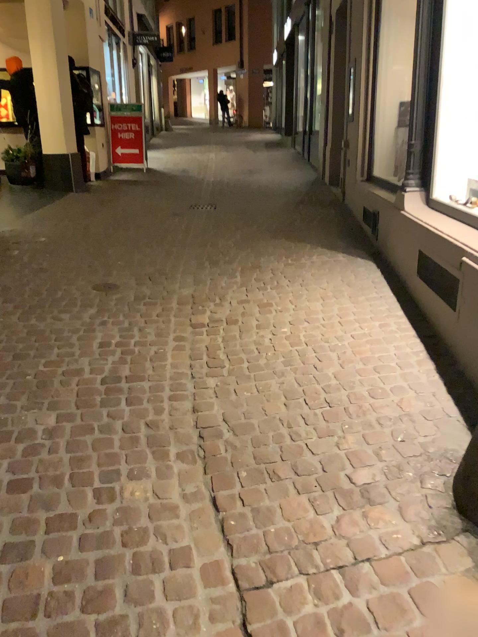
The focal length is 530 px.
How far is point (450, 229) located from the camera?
2906mm

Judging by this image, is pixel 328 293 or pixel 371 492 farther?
pixel 328 293

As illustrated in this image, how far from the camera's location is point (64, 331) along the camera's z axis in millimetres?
3129

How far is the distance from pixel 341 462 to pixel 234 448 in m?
0.43

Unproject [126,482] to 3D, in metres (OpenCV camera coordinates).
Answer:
(-0.41, 0.63, 1.93)

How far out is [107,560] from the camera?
1600 mm

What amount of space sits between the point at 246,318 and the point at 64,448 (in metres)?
1.52

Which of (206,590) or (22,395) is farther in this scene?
(22,395)

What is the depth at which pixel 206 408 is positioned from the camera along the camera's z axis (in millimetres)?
2404

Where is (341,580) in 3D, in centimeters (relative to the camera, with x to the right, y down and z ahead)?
(30, 78, 153)

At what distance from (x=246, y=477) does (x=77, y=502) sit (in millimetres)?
604

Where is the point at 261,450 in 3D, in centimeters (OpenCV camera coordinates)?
(9, 55, 210)

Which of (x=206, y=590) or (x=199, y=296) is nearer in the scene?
(x=206, y=590)

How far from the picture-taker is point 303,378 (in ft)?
8.55

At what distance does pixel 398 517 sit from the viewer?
5.70 feet

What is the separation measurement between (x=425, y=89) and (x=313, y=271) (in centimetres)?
148

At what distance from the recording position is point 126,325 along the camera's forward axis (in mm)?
3227

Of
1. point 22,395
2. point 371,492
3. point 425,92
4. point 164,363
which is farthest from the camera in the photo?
point 425,92

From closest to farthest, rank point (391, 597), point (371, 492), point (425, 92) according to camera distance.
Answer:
point (391, 597) → point (371, 492) → point (425, 92)

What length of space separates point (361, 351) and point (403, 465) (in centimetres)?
94

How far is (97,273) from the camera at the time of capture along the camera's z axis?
4.16m

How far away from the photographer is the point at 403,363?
267cm

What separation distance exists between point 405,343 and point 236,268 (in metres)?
1.76
